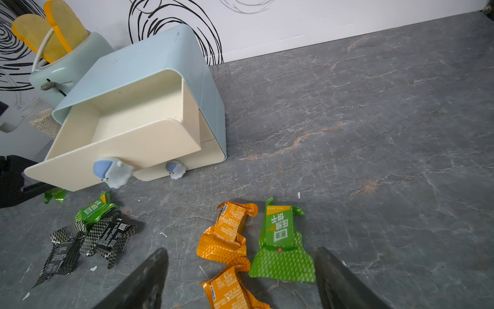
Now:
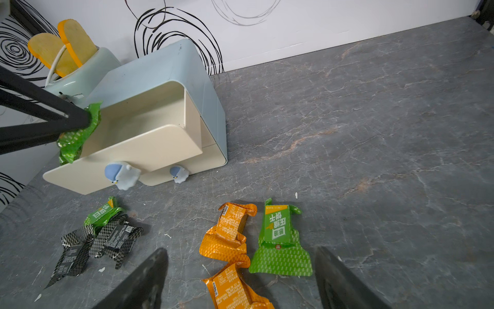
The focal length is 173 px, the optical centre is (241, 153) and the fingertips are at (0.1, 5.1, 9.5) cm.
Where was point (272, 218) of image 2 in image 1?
[274, 219]
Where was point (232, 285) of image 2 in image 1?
[231, 289]
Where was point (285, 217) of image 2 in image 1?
[287, 218]
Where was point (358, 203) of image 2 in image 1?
[364, 205]
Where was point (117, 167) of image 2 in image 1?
[107, 164]
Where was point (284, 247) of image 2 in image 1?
[286, 250]
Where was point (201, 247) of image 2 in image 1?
[198, 247]
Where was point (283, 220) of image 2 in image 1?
[285, 221]
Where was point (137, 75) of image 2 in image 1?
[130, 62]
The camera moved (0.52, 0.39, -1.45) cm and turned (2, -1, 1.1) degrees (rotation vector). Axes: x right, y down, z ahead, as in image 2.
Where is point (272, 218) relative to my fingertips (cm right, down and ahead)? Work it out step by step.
Match in image 1: (274, 219)
Lens distortion: small
Without the rotation = (274, 219) rotated by (-2, 1, -1.1) degrees = (279, 226)
Parallax in y = 226 - 218 = 8 px, too small to triangulate
Estimated depth: about 22.0 cm
Right of the camera: about 3.9 cm
Down from the camera: about 7.7 cm
From the fingertips = (right, down, depth) - fingertips = (3.9, 7.7, 22.0) - (0.1, 5.1, 9.5) = (3.8, 2.6, 12.5) cm
Is that point where the fingertips would close? no
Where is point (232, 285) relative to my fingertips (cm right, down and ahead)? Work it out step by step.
Match in image 1: (231, 289)
Lens distortion: small
Without the rotation = (231, 289) rotated by (-2, 1, -1.1) degrees = (237, 299)
Parallax in y = 299 - 285 = 14 px
Pixels from centre = 299 - 153 = 146 px
Depth = (focal length * move down - pixels from centre * move ahead) / parallax = (173 * 0.39 - 146 * (-1.45)) / 14 = (67.47 - (-211.7)) / 14 = 279.17 / 14 = 19.9 cm
Right of the camera: about -1.1 cm
Down from the camera: about 14.1 cm
From the fingertips = (right, down, depth) - fingertips = (-1.1, 14.1, 19.9) - (0.1, 5.1, 9.5) = (-1.2, 9.0, 10.4) cm
Is that point where the fingertips would close? no
